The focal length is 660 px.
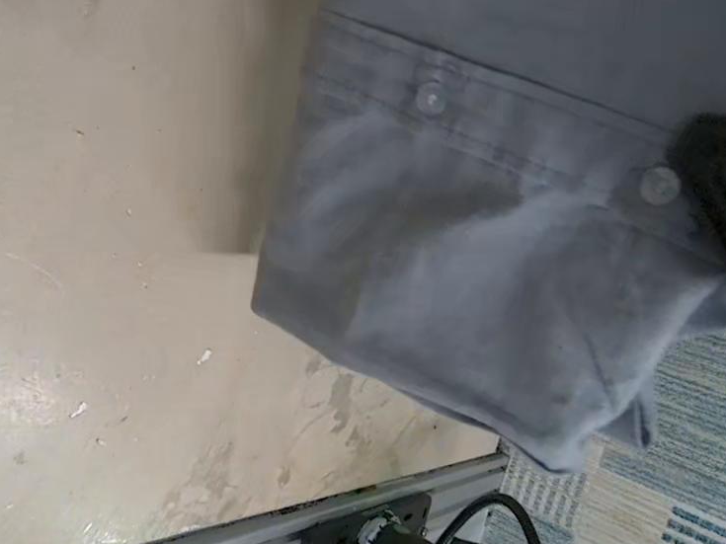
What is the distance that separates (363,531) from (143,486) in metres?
0.251

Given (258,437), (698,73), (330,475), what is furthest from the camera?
(330,475)

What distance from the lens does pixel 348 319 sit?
0.988ft

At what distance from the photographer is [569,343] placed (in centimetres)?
26.0

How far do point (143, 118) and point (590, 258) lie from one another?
0.660 ft

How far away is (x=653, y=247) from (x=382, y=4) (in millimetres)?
134

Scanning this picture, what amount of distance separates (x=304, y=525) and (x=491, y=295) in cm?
30.5

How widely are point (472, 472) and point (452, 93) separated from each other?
0.572 m

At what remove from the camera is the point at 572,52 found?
0.248 meters

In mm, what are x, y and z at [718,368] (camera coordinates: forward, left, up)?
(734, -367, -100)

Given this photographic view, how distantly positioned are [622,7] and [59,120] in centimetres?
21.6

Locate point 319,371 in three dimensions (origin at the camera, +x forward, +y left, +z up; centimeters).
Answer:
(46.6, 3.4, -6.8)

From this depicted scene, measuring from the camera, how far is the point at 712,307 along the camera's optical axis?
24.1 centimetres

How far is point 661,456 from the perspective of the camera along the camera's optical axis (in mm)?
752

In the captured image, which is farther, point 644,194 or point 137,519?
point 137,519

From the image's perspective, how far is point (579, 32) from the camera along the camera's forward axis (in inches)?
9.69

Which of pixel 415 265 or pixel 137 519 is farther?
pixel 137 519

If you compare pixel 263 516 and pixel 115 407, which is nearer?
pixel 115 407

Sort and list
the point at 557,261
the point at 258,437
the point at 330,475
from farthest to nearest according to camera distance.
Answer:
the point at 330,475
the point at 258,437
the point at 557,261

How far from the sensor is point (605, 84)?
245mm

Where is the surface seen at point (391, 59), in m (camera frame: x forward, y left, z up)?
(0.277, -0.009, 0.077)

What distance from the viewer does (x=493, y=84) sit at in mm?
260

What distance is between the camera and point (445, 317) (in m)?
0.282
